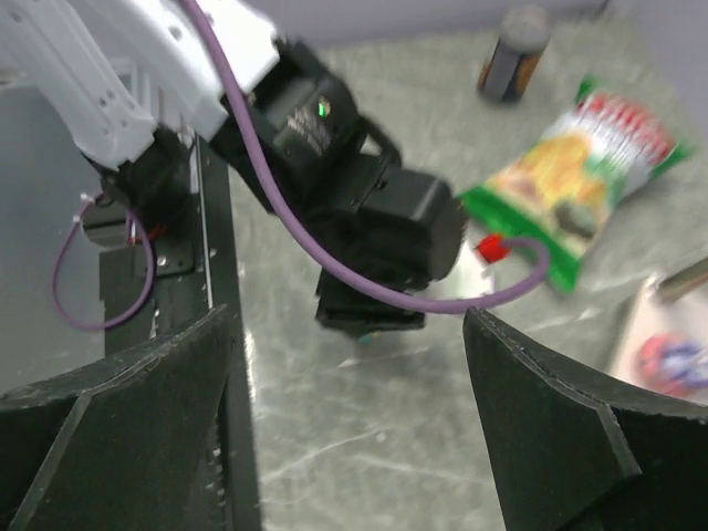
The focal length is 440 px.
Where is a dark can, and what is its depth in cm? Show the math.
Pixel: (524, 32)
Opposite edges: (496, 45), (536, 62)
Span in pixels = √((536 - 496)² + (62 - 45)²) = 43 px
Physical span ≈ 6.2 cm
Distance = focal length · physical span / span in pixels = 440 · 6.2 / 43 = 63.4 cm
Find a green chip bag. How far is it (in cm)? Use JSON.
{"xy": [608, 146], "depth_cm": 52.4}
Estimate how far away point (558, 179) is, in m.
0.518
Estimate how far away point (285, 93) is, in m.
0.245
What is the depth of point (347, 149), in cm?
29.3
